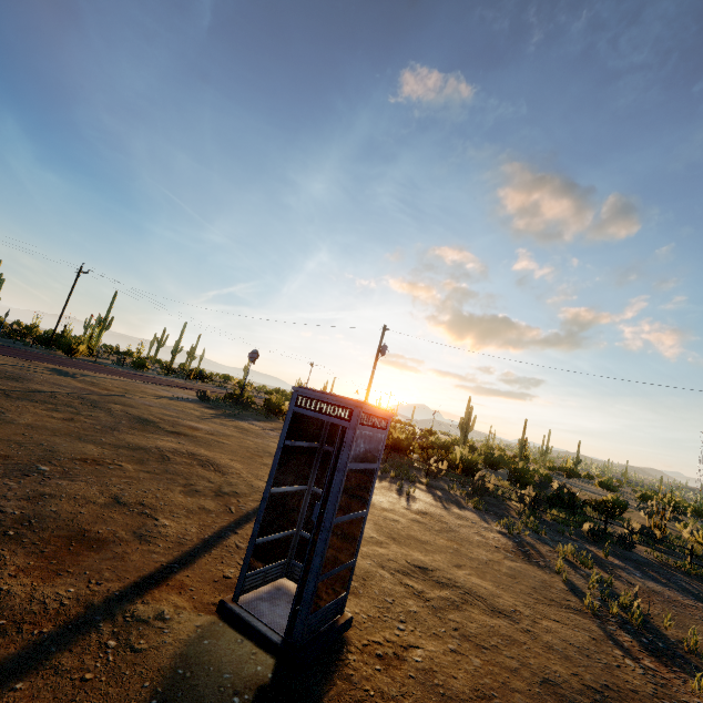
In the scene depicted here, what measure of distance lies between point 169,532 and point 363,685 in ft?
12.0

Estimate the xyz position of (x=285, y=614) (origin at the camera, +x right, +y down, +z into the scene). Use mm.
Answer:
(-755, 3037, 4068)

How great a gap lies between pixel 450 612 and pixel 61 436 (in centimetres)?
978

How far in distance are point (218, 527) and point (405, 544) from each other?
422 cm

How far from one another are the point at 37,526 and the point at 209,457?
5902 millimetres

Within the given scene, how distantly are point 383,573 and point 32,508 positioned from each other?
5.56 metres

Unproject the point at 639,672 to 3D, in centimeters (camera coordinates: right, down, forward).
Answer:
(427, 478, 526)

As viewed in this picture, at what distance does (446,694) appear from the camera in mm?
3752

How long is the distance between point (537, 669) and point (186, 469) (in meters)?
8.00

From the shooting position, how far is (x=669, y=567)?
13.4m

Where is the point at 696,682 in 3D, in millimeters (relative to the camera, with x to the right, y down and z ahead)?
(4888, 4702, 5014)

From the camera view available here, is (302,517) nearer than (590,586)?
Yes

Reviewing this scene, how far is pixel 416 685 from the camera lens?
148 inches

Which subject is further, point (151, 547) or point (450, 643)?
point (151, 547)

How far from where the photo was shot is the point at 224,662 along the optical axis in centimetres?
338

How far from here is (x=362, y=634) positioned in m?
4.38

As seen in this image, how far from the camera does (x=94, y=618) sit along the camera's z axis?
11.5 feet

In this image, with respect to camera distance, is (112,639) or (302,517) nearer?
(112,639)

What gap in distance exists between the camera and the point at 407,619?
5.04 m

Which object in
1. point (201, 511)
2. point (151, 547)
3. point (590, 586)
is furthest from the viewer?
point (590, 586)

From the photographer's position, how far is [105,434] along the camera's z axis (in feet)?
33.6

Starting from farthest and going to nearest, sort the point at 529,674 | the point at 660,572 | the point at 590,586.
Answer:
the point at 660,572, the point at 590,586, the point at 529,674

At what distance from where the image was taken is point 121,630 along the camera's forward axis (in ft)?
11.3
